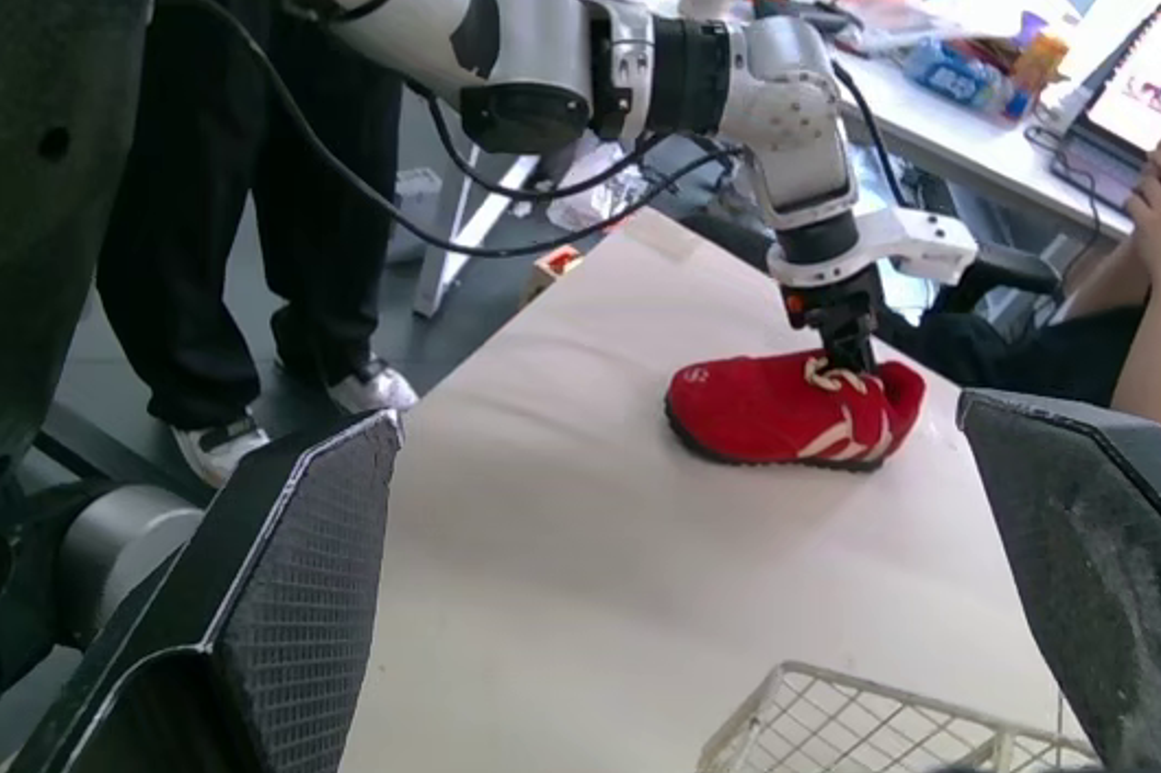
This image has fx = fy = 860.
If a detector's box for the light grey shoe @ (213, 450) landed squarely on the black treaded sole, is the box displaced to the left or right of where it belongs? right
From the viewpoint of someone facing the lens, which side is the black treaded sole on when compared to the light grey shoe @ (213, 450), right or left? left
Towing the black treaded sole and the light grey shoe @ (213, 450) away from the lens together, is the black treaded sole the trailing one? yes
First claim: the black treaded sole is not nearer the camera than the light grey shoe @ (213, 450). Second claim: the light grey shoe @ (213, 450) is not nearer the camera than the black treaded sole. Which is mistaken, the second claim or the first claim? the first claim
